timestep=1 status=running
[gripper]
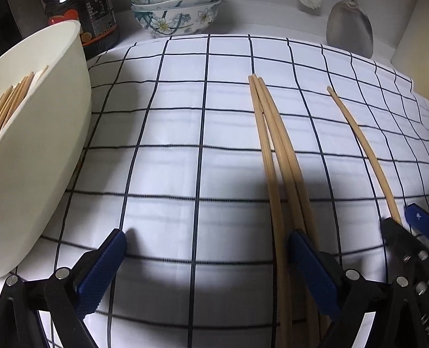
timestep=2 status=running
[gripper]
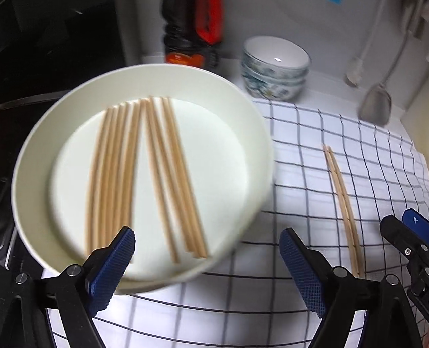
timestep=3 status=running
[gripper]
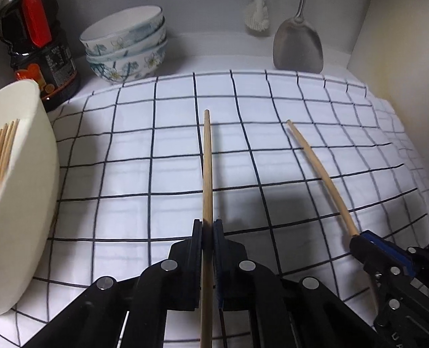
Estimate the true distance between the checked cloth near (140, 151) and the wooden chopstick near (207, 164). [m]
0.074 m

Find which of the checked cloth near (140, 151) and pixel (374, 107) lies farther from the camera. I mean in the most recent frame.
Pixel (374, 107)

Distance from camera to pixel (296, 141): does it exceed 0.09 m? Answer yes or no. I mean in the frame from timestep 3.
Yes

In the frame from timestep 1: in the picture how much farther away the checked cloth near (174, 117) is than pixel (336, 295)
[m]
0.100 m

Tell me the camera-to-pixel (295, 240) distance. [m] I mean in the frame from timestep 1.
0.103 m

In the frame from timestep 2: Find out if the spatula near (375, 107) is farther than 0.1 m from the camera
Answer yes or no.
Yes

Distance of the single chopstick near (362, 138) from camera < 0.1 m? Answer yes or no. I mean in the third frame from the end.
No

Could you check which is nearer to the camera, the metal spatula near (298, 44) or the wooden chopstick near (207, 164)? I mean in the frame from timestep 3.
The wooden chopstick

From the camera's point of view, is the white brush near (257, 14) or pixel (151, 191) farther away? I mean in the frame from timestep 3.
The white brush near (257, 14)

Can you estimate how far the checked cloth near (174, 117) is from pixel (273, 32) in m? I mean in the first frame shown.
0.249 m

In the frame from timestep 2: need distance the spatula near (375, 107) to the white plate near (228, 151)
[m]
0.343 m

